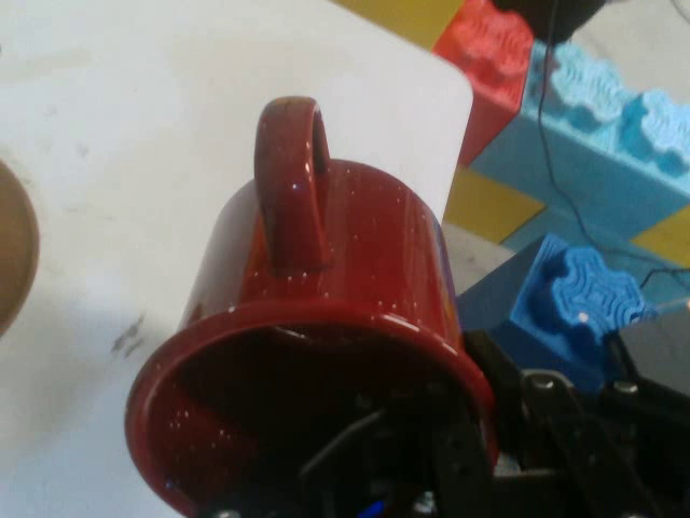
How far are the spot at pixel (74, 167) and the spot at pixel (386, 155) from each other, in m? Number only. 0.209
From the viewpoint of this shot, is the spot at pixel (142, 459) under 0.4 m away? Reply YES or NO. YES.
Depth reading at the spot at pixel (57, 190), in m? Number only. 0.377
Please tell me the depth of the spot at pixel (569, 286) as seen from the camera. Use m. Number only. 0.775
